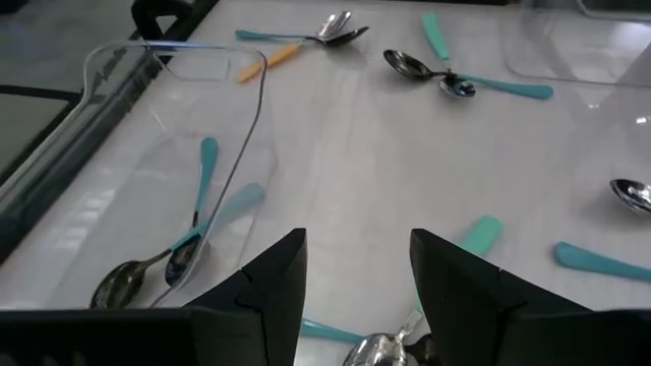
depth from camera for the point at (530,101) roughly 36.9 centimetres
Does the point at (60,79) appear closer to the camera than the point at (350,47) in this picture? no
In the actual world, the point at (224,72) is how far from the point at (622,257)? roughly 46.3 centimetres
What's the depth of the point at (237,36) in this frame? roughly 47.9 centimetres
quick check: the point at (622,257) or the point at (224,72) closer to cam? the point at (622,257)
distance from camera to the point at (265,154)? roughly 35.3 centimetres
